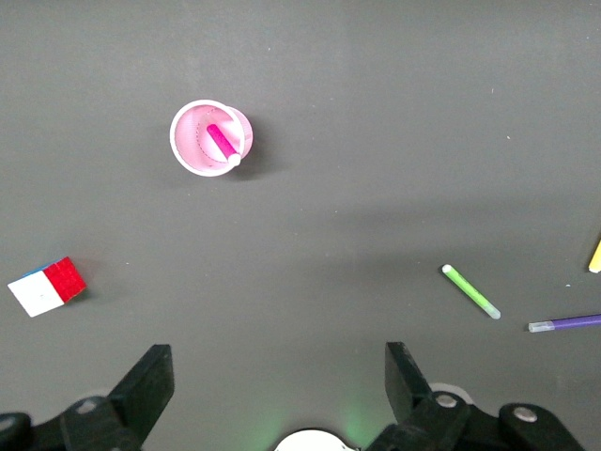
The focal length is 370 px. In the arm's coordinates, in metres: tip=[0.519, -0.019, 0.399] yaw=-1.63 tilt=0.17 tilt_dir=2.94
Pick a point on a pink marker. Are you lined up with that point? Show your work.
Pink marker: at (223, 143)
Where the gripper would land: (302, 202)
Error right in the image: about -0.102 m
Error up in the image: about 0.092 m
Image right, in the arm's axes = (cos(yaw), sin(yaw)) = (cos(-1.63), sin(-1.63)) = (-0.059, -0.998)
Image up, in the arm's axes = (-sin(yaw), cos(yaw)) = (0.998, -0.059)
Move = error right * image right + error up * image up = -0.102 * (-0.059, -0.998) + 0.092 * (0.998, -0.059) = (0.098, 0.096) m
Goal = tip + move = (0.519, -0.019) + (0.098, 0.096) = (0.617, 0.077) m
Length of the move = sqrt(0.098^2 + 0.096^2) = 0.137 m
Lined up (within 0.02 m)? 0.137 >= 0.02, so no
